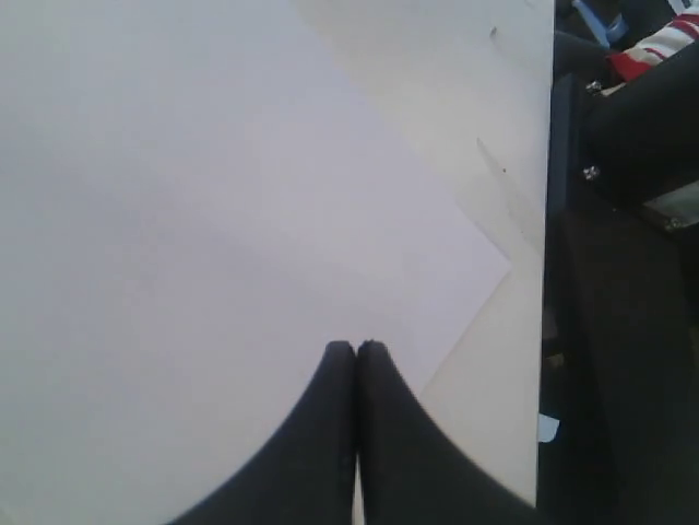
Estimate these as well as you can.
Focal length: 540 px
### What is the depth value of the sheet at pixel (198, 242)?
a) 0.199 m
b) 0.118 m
a) 0.199 m

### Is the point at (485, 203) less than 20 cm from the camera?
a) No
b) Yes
a) No

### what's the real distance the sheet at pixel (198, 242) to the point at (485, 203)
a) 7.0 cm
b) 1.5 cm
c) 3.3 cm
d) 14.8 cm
d) 14.8 cm

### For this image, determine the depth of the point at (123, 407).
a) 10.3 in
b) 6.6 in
b) 6.6 in

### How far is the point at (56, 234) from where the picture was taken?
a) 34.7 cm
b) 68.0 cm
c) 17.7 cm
c) 17.7 cm

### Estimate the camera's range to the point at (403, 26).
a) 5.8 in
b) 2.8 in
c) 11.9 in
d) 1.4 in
c) 11.9 in

